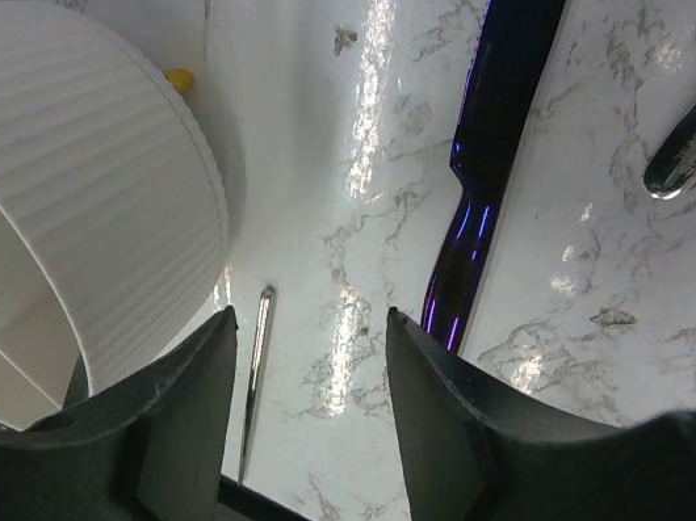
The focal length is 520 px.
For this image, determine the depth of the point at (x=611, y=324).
17.9cm

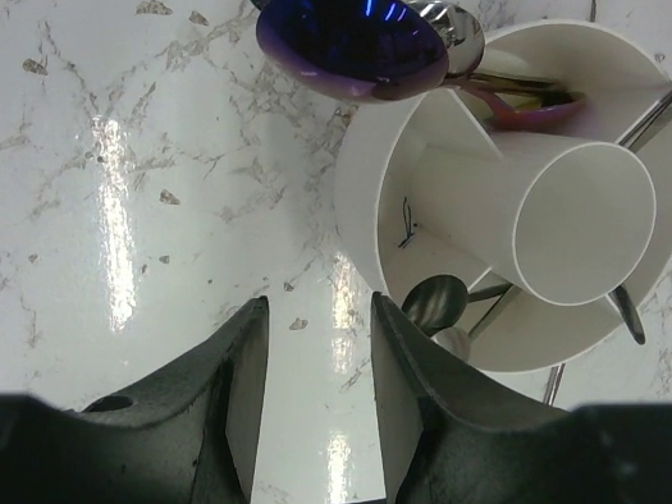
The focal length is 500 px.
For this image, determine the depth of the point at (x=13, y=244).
24.8cm

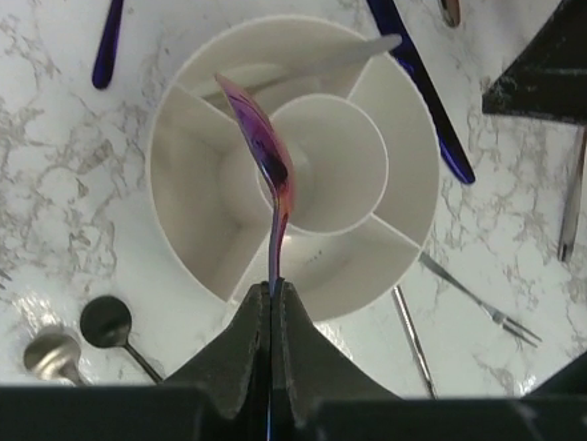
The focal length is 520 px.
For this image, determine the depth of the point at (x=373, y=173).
23.9cm

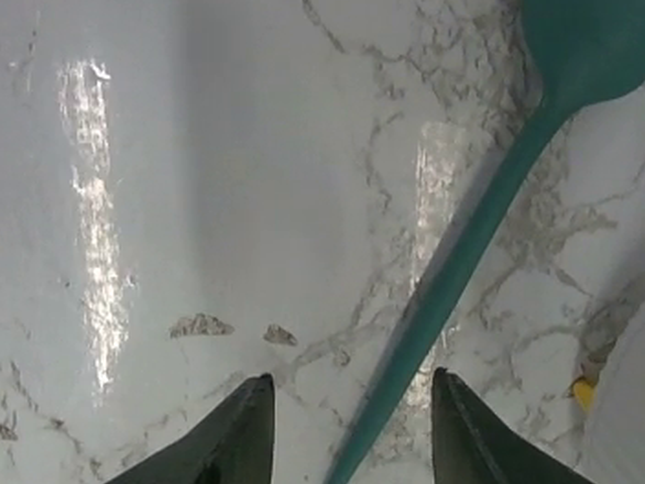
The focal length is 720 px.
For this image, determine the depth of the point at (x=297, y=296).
19.0cm

